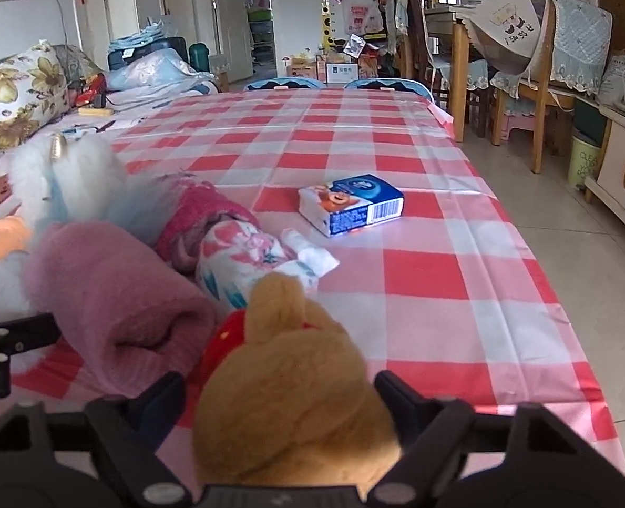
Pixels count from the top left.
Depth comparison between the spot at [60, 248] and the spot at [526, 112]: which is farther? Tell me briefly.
I think the spot at [526, 112].

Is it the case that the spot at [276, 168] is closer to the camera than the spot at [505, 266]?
nope

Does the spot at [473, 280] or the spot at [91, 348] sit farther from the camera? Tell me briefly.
The spot at [473, 280] is further away.

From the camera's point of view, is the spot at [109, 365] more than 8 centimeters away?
yep

